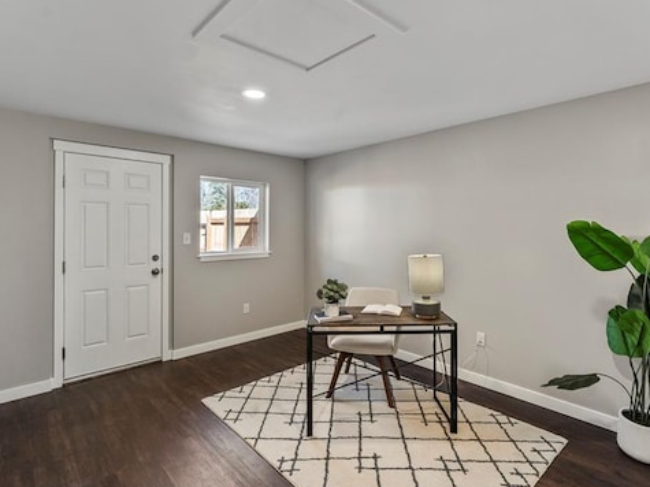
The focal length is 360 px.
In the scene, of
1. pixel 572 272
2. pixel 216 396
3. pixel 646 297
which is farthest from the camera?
pixel 216 396

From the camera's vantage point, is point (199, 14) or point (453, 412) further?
point (453, 412)

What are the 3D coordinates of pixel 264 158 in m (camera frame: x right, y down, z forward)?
(-0.76, -1.11, 4.67)

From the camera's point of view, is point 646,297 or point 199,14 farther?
point 646,297

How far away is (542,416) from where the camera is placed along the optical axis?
2.66 m

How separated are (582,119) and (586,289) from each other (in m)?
1.23

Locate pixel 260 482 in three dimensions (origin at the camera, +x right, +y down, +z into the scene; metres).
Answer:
(-0.34, 1.29, 2.06)

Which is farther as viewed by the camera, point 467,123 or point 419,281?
point 467,123

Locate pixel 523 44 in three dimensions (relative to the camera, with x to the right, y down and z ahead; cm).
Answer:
(104, -105, 182)

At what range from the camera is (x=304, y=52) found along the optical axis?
6.41 feet

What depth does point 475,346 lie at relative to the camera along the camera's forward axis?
3.24 meters

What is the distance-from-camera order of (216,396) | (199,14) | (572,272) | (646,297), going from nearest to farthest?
(199,14)
(646,297)
(572,272)
(216,396)

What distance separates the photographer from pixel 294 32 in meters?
1.74

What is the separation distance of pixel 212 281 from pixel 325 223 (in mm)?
1558

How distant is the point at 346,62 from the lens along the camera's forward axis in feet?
6.77

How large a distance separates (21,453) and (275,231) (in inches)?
122

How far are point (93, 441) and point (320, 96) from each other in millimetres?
2777

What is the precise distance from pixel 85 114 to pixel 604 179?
13.4 ft

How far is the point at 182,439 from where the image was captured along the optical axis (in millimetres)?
2494

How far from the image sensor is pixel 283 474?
2.11 metres

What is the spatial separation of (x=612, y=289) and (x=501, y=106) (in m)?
1.54

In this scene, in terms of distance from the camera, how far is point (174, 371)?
3.64 metres

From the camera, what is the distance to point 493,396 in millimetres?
2994
